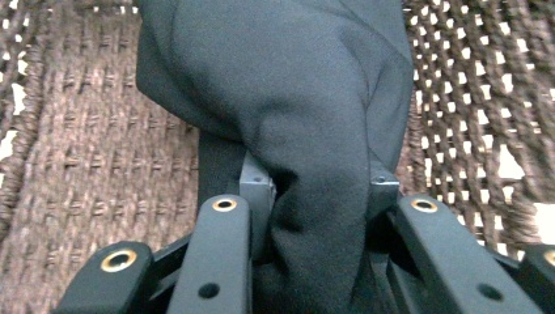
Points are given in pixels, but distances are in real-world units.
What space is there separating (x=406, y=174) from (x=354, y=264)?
0.141m

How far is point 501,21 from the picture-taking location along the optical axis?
15.0 cm

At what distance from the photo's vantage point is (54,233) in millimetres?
154

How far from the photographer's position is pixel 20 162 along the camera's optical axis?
0.158m

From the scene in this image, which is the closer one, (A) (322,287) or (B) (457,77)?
(A) (322,287)

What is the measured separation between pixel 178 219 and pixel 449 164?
171 mm

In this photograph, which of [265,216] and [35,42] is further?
[35,42]

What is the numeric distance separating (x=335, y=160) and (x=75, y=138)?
0.166 metres

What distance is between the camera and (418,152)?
0.199 meters

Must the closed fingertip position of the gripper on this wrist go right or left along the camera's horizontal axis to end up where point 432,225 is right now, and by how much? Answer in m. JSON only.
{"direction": "right", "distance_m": 0.026}

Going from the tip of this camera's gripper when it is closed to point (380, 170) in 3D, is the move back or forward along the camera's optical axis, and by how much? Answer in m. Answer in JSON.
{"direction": "back", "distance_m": 0.025}

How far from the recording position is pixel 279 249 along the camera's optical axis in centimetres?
8.0

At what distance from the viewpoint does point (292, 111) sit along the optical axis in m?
0.078

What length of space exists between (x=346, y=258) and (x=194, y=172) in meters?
0.125

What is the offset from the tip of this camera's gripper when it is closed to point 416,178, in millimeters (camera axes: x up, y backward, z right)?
(-13, -84, 86)

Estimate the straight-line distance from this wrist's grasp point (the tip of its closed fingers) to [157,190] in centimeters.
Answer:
10.4

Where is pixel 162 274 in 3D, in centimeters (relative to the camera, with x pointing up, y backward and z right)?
(-2.7, -6.6, -2.7)

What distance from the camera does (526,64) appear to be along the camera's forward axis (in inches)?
5.42

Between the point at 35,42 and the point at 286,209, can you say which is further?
the point at 35,42

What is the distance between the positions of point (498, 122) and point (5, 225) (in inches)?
10.48

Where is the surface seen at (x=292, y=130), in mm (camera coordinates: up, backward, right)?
(7, -78, 4)

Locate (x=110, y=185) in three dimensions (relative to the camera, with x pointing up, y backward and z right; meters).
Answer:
(-0.016, -0.166, -0.098)

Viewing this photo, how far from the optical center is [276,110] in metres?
0.080

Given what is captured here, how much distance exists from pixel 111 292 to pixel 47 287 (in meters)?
0.140

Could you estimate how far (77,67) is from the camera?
0.588ft
